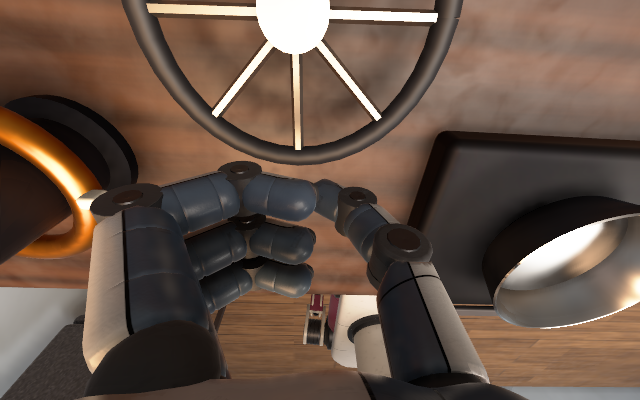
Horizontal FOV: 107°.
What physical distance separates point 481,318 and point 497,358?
2.488 feet

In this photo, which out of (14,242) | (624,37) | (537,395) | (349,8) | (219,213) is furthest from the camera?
(537,395)

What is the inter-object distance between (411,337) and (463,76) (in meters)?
0.225

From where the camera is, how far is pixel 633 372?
2344 mm

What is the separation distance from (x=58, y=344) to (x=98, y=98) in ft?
3.606

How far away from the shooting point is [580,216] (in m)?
0.199

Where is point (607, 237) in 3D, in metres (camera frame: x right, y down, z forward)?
(0.303, 0.039, 0.252)

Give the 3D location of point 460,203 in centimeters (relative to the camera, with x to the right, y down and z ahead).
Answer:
(13.6, 0.3, 23.1)

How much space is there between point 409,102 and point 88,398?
18.4cm

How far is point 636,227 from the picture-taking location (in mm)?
237

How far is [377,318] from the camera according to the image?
2.381 feet

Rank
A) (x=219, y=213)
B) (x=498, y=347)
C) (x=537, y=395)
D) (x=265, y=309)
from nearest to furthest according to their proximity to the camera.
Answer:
(x=219, y=213) < (x=265, y=309) < (x=498, y=347) < (x=537, y=395)

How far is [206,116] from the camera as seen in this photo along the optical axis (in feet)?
0.547

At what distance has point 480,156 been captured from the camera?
204 millimetres

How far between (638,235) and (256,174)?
377 millimetres

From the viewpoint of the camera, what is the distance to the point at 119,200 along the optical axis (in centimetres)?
6.7

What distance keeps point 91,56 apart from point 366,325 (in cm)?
79.8

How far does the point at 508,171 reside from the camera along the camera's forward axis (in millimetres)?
212

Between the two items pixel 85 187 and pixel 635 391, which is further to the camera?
pixel 635 391

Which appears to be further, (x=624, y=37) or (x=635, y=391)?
(x=635, y=391)

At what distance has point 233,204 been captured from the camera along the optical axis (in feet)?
0.273

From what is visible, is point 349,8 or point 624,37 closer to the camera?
point 349,8

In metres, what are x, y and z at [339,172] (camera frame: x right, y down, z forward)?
(0.021, -0.029, 0.255)
